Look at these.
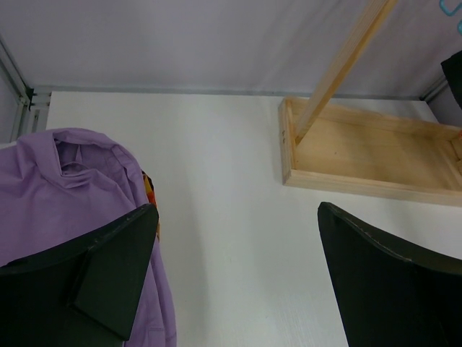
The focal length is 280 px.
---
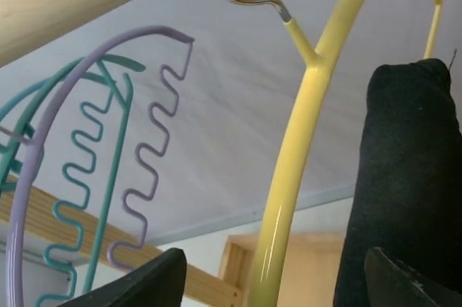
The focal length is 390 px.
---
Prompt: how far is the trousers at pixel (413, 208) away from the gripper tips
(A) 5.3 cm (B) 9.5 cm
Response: (B) 9.5 cm

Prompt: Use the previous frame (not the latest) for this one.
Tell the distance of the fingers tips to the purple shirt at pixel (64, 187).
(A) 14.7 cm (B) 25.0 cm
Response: (B) 25.0 cm

